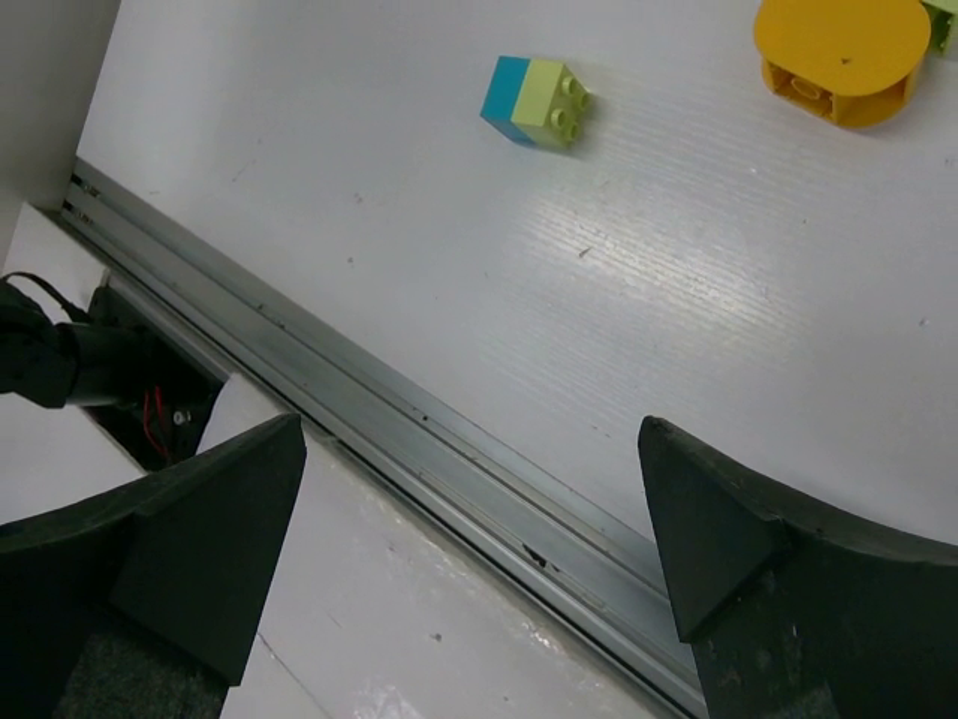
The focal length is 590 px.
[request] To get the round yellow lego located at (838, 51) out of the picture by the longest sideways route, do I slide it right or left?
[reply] left
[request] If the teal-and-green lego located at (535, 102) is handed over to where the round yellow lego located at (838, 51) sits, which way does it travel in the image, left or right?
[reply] right
